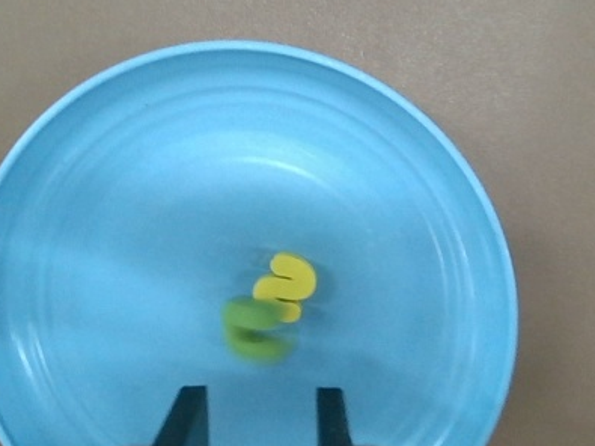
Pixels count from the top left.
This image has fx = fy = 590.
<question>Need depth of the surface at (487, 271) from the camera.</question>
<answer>Seen from the camera, the surface at (487, 271) lies at a depth of 20.2 centimeters.</answer>
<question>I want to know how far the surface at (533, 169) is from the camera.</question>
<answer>The camera's distance to the surface at (533, 169) comes out to 21.6 centimeters.</answer>
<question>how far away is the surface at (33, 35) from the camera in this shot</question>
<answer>From the lens, the surface at (33, 35) is about 21.7 centimeters away.</answer>
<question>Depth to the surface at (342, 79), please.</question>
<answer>From where the picture was taken, the surface at (342, 79) is about 19.5 centimeters away.</answer>
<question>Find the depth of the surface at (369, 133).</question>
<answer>The surface at (369, 133) is at a depth of 20.3 centimeters.</answer>
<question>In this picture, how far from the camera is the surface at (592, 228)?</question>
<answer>The range from the camera to the surface at (592, 228) is 21.9 centimeters.</answer>
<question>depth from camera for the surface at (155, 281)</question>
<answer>The estimated depth of the surface at (155, 281) from the camera is 22.2 centimeters.</answer>
